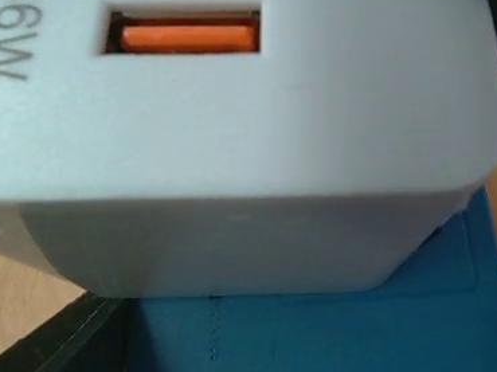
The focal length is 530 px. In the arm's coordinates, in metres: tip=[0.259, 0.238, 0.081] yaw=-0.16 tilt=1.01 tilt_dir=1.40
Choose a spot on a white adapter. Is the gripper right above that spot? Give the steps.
White adapter: pixel (163, 97)
Going straight down, the gripper lands at: (322, 297)
Offset right in the picture ≈ -0.015 m
Offset up in the picture ≈ 0.004 m
Picture right, in the arm's axes = (cos(yaw), sin(yaw)) = (cos(-0.16), sin(-0.16)) = (0.987, -0.159)
Picture up, in the arm's axes = (-sin(yaw), cos(yaw)) = (0.159, 0.987)
Move = offset right × picture right + offset up × picture up = -0.015 × (0.987, -0.159) + 0.004 × (0.159, 0.987) = (-0.014, 0.006) m
Target = tip + move = (0.259, 0.238) + (-0.014, 0.006) = (0.245, 0.244) m
Length of the move = √((-0.014)² + 0.006²) = 0.015 m
Lined up (within 0.02 m)? 0.015 < 0.02, so yes
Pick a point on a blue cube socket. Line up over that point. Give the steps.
Blue cube socket: pixel (431, 335)
Going straight down, the gripper lands at: (322, 297)
Offset right in the picture ≈ 0.017 m
Offset up in the picture ≈ -0.007 m
Picture right, in the arm's axes = (cos(yaw), sin(yaw)) = (cos(-0.16), sin(-0.16)) = (0.987, -0.159)
Picture up, in the arm's axes = (-sin(yaw), cos(yaw)) = (0.159, 0.987)
Move = offset right × picture right + offset up × picture up = 0.017 × (0.987, -0.159) + (-0.007) × (0.159, 0.987) = (0.016, -0.010) m
Target = tip + move = (0.259, 0.238) + (0.016, -0.010) = (0.275, 0.228) m
Length of the move = √(0.016² + (-0.010)²) = 0.019 m
Already lined up (within 0.02 m)? 0.019 < 0.02, so yes
